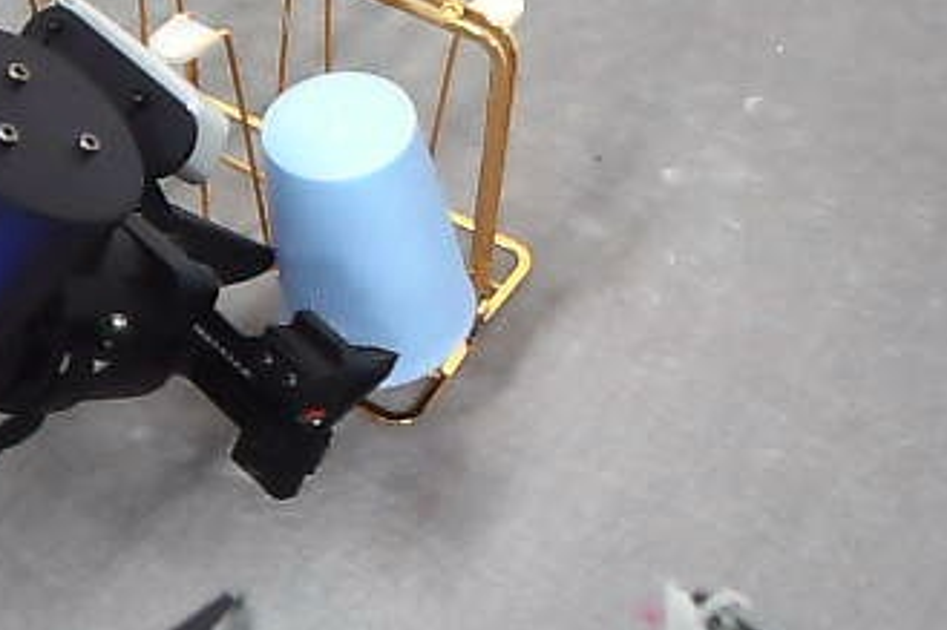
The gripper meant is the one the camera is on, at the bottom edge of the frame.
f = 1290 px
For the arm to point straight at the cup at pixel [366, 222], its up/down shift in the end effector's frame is 4.4 centimetres down.
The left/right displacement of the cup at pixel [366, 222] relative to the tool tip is 4.2 centimetres left.
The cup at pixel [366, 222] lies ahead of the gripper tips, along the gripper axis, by 33.4 centimetres.
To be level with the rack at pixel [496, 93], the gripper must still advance 37.7 centimetres.
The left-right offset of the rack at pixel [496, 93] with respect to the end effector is 0.5 centimetres right.
